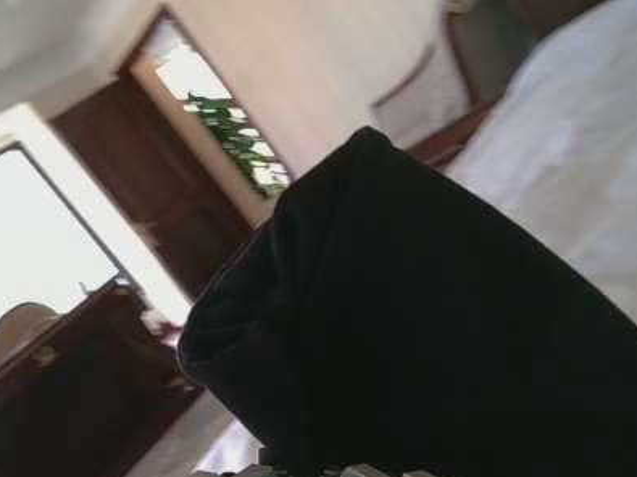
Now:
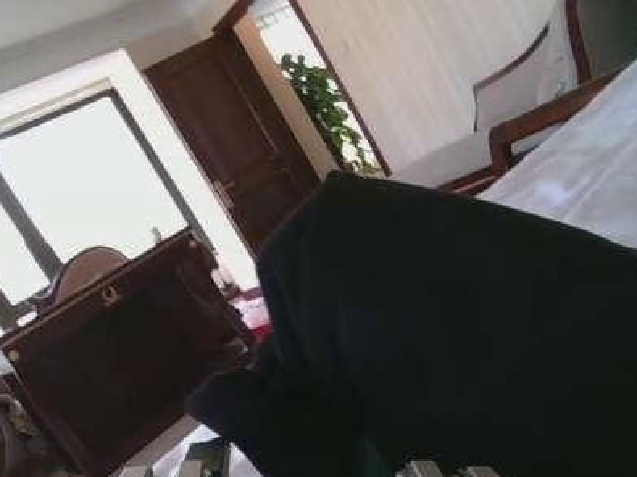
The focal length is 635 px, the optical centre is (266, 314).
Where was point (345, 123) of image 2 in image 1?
[254, 149]
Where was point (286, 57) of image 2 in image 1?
[187, 92]
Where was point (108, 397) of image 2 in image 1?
[56, 457]
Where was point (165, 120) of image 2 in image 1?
[76, 167]
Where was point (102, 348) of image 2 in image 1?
[43, 409]
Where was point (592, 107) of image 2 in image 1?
[476, 146]
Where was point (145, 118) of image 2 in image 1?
[56, 167]
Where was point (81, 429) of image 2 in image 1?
out of view
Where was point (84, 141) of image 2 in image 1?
out of view
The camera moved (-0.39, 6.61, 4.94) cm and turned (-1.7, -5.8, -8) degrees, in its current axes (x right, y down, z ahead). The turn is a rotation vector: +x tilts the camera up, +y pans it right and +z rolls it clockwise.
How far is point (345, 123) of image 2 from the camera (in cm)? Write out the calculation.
Same point in image 1: (254, 149)
Lens distortion: small
Corrected for the turn = (254, 149) rotated by (1.7, 5.8, 8) degrees = (343, 132)
Parallax in y = 132 - 123 = 9 px, too small to triangulate
Depth by eye ≈ 511.1 cm
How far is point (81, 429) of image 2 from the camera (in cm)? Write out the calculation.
Same point in image 1: out of view, so can't triangulate
Depth by eye ≈ 316.6 cm
